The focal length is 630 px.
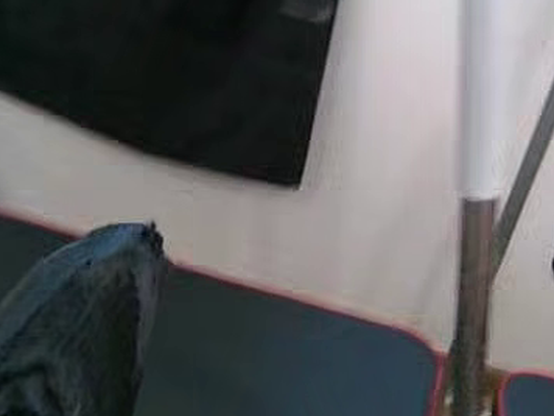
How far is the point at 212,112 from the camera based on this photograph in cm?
86.7

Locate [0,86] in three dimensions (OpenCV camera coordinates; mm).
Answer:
(-414, -183, 948)

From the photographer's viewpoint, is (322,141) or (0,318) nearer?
(0,318)

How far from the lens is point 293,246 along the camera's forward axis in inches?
40.46

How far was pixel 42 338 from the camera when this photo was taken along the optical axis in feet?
0.235

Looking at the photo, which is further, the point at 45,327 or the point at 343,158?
the point at 343,158

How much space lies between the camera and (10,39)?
2.911ft

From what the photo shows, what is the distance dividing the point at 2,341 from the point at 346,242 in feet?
3.064

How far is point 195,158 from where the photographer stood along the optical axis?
3.024ft

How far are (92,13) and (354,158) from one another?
40.8 centimetres

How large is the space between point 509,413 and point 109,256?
0.507 metres

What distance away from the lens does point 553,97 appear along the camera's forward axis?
26.96 inches

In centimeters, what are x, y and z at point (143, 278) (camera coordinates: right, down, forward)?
(-1.9, 1.0, 9.4)

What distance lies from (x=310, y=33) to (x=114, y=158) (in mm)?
409

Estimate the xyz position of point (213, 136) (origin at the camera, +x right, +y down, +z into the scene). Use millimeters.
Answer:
(-88, -101, 888)

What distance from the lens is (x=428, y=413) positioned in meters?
0.556

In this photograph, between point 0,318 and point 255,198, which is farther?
point 255,198

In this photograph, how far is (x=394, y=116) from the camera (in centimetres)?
84.3

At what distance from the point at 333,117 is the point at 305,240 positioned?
230 millimetres

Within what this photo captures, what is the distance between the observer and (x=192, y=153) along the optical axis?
0.915 meters

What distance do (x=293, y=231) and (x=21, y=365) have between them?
3.084ft
